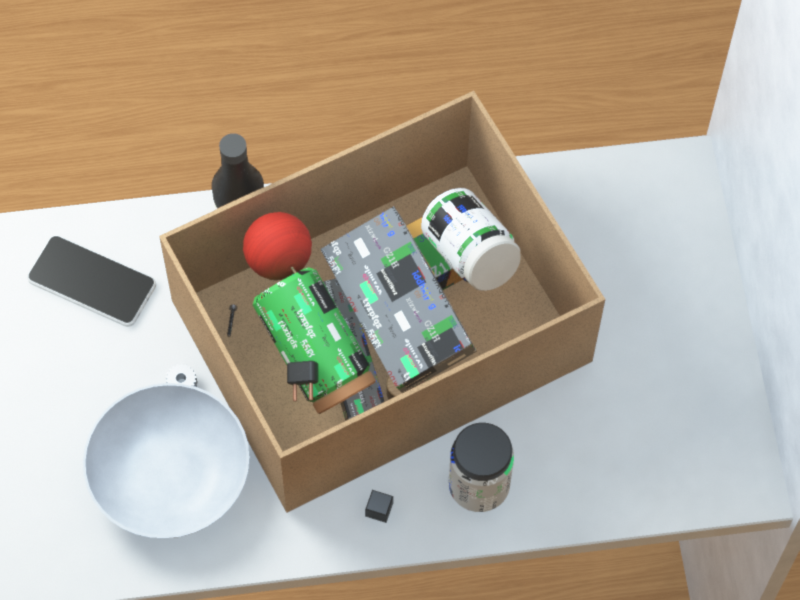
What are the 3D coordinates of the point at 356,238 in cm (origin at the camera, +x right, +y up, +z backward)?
(-4.9, 7.0, -256.4)

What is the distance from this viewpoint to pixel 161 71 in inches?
144.17

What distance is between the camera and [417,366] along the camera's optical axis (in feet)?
8.25

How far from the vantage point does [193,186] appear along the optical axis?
3.57m

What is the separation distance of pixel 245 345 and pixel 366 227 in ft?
0.70

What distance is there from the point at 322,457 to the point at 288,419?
0.490 ft

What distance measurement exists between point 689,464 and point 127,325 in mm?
672

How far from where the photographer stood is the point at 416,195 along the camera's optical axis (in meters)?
2.73

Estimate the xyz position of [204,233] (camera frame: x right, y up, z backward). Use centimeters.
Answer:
(-22.1, 7.5, -255.7)

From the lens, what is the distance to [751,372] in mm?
2639

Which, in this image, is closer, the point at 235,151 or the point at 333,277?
the point at 235,151

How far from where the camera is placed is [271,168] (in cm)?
358.7

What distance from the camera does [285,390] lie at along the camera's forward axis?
262.1 cm

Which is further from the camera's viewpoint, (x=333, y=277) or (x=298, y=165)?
(x=298, y=165)

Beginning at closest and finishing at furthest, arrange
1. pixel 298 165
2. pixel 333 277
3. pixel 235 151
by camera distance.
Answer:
pixel 235 151 → pixel 333 277 → pixel 298 165

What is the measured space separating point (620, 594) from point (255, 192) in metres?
1.04

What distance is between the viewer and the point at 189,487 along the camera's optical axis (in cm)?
256.8
